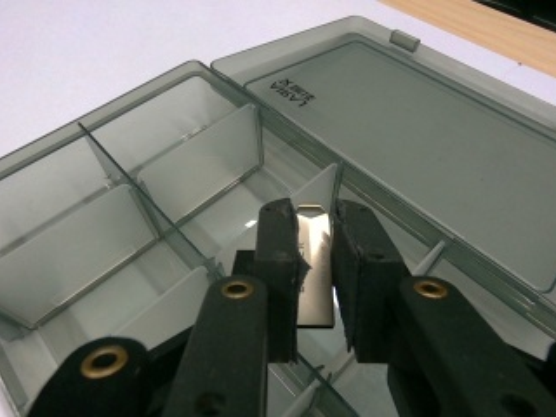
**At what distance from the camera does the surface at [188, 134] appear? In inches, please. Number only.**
8.2

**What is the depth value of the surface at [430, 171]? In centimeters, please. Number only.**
19.4

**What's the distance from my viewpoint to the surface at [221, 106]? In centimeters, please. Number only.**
19.6

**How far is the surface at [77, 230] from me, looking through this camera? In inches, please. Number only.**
5.5

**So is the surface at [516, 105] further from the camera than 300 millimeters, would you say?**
No.

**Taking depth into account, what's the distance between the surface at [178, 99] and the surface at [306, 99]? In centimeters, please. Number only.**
7.5

